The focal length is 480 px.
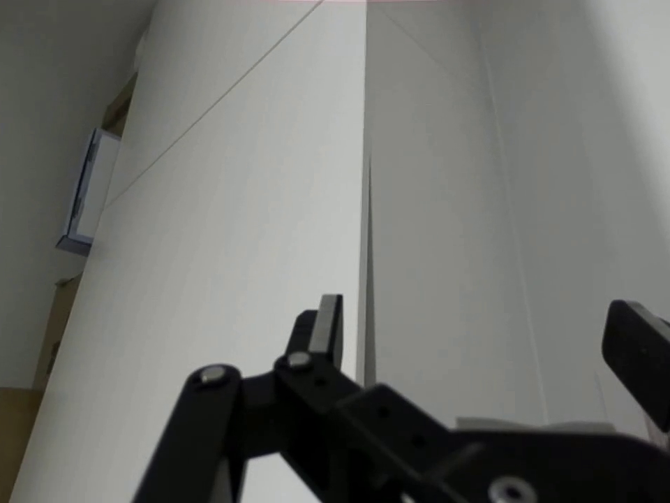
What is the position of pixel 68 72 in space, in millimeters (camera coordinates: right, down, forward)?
(-804, -542, 1496)

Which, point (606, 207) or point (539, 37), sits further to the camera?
point (539, 37)

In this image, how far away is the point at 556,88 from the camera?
0.675m

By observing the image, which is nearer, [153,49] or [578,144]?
[578,144]

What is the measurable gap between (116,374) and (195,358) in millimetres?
208

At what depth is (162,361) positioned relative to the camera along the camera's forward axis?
0.550m

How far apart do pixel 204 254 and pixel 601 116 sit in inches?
21.10

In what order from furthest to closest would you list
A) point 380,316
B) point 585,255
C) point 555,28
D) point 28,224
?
point 28,224 > point 555,28 > point 585,255 > point 380,316

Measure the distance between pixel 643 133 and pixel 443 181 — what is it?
275 millimetres

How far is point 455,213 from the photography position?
50.2 cm

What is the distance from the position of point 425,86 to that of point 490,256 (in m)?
0.211

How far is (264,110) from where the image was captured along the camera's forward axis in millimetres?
592

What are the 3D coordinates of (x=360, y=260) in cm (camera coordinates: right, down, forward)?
(2.0, 0.7, 36.5)

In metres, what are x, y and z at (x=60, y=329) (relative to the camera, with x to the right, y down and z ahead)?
(-0.573, 0.163, 1.038)

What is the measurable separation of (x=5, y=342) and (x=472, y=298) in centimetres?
116.1

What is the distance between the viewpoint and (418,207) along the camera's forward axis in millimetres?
454

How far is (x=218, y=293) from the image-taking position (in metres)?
0.512

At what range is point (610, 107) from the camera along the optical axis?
603 millimetres

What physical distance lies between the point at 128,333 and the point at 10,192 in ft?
2.869

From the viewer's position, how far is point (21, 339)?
1190 mm

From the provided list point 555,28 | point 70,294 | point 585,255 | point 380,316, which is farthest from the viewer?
point 70,294

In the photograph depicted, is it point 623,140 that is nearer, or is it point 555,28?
point 623,140

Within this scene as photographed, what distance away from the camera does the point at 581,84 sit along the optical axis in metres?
0.647
